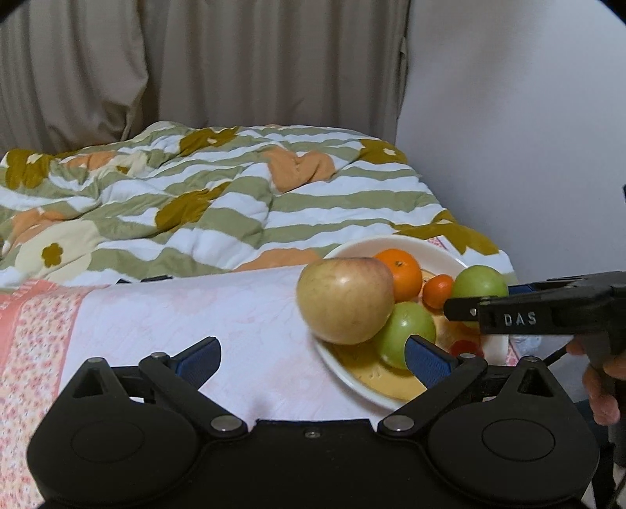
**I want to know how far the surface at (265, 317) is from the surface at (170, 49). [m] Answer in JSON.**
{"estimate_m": 1.220}

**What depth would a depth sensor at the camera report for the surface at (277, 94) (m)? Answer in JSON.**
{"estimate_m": 1.128}

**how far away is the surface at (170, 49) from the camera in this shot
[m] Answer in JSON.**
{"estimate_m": 0.822}

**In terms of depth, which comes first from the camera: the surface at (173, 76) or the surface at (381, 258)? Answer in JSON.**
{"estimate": "surface at (381, 258)"}

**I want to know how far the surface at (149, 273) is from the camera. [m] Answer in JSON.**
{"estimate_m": 0.484}

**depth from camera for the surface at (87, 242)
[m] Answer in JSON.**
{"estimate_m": 0.555}

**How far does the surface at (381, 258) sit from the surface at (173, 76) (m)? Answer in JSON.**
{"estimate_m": 1.235}

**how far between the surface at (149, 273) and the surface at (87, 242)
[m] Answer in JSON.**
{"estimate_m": 0.267}

